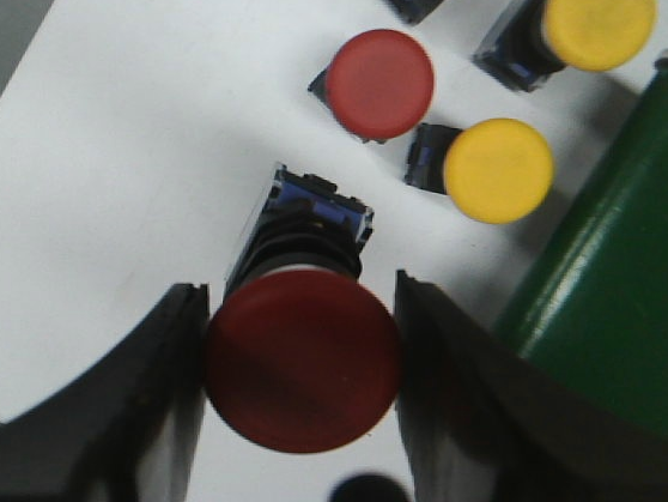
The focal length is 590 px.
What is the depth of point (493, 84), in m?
0.278
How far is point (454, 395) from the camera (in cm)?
8.9
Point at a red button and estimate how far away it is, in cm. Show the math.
Location: (304, 351)
Edge pixels: (206, 361), (400, 361)
Apparent size = 400 - 206 = 194 px
Physical size ≈ 3.7 cm
Depth = focal length · physical size / apparent size = 590 · 3.7 / 194 = 11.3 cm
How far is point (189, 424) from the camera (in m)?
0.106
